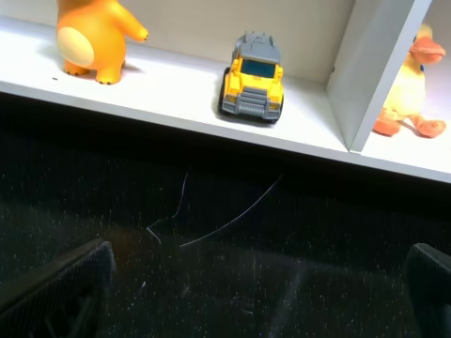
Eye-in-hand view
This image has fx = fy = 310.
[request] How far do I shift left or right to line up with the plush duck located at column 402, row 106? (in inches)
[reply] right by 6.7
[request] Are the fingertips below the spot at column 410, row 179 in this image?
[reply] yes
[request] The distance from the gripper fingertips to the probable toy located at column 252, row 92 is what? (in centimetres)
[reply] 22.0
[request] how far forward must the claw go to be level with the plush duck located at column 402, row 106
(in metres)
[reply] 0.291
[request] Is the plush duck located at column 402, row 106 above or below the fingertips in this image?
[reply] above
